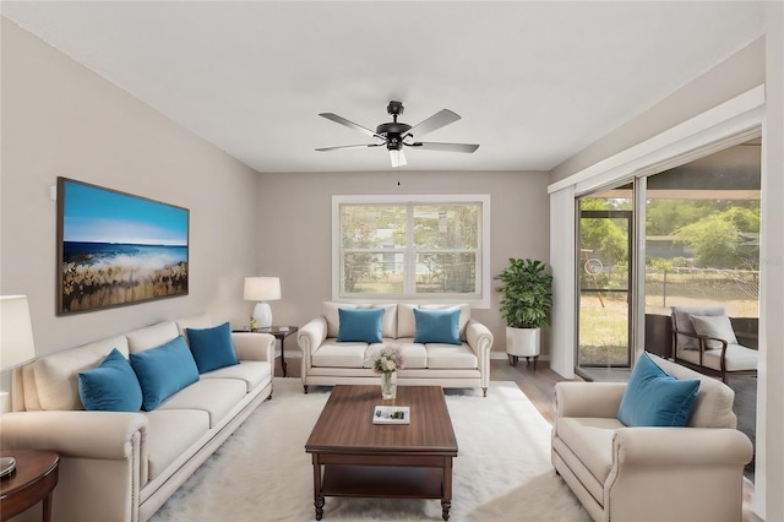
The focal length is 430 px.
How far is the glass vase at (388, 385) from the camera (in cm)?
329.7
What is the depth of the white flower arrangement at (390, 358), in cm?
326.6
